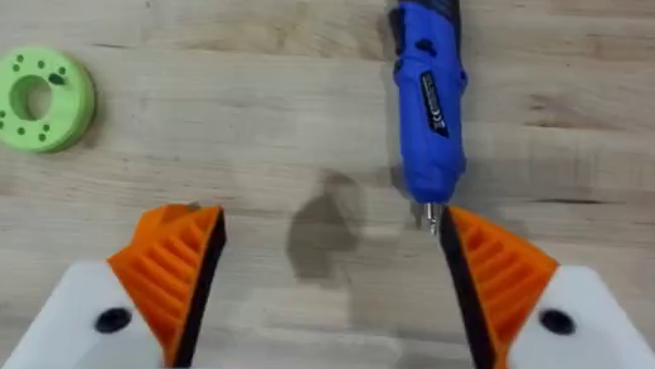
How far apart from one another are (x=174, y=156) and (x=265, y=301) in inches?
5.75

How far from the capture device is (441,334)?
379mm

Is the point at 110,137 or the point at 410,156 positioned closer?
the point at 410,156

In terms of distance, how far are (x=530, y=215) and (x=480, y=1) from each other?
0.18 metres

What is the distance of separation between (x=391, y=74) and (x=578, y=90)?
0.502ft

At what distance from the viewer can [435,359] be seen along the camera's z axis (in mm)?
379

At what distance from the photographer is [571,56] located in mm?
378

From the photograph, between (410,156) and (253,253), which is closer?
(410,156)

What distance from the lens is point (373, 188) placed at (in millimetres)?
385

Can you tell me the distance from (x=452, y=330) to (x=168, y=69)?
1.069 feet

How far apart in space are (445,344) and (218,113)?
0.27 meters

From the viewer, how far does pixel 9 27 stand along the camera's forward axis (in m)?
0.41

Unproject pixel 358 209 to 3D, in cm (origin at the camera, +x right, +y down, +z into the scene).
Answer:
(2.6, 2.1, 38.5)

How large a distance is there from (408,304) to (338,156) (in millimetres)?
136

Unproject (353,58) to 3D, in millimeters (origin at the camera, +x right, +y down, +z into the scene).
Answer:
(22, -106, 388)

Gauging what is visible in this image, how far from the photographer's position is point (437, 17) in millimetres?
347

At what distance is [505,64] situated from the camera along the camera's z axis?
0.38 m

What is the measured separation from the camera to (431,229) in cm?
38.1

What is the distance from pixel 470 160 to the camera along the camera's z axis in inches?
15.00

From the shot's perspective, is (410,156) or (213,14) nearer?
(410,156)

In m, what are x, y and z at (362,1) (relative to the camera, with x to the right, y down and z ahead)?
(0.029, -0.153, 0.389)
